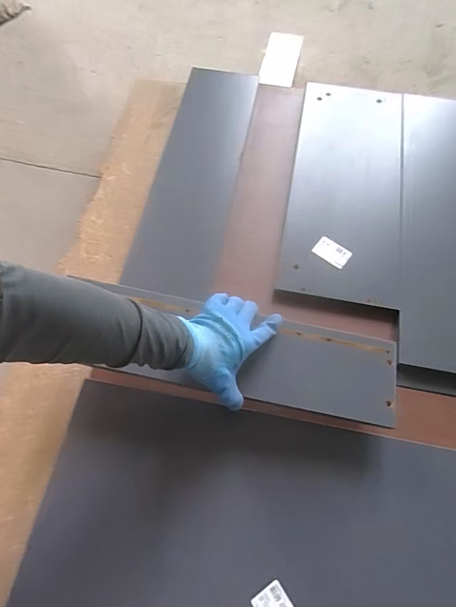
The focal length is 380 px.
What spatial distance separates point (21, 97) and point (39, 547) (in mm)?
1104

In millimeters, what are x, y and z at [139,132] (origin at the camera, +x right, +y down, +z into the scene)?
(-201, -386, 859)

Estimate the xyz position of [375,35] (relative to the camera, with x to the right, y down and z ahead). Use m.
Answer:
(0.456, -0.830, 1.179)

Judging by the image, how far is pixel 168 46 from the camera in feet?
3.57

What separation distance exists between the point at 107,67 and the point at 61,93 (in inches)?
6.06

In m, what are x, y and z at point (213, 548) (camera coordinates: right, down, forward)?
(-0.022, 0.382, 0.592)

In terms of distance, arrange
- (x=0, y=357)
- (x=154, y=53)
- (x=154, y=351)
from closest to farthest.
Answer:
(x=0, y=357), (x=154, y=351), (x=154, y=53)

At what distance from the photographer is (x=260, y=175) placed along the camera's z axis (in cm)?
77.0

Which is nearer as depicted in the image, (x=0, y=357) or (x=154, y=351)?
(x=0, y=357)

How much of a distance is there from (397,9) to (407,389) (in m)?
1.29

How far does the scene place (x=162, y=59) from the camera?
1.07 meters

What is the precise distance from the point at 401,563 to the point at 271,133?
797 millimetres

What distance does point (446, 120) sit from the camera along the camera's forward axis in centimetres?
83.0

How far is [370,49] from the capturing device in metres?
1.14

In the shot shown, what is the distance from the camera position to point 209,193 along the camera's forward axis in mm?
769

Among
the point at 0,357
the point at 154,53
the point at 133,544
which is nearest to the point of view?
the point at 0,357

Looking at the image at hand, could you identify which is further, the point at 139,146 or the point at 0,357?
the point at 139,146

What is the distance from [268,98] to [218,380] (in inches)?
28.23

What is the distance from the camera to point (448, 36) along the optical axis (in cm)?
120.1

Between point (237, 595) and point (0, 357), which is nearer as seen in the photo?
point (0, 357)

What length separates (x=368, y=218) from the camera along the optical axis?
0.73 meters

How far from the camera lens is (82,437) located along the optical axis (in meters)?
0.59

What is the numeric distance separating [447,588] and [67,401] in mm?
602
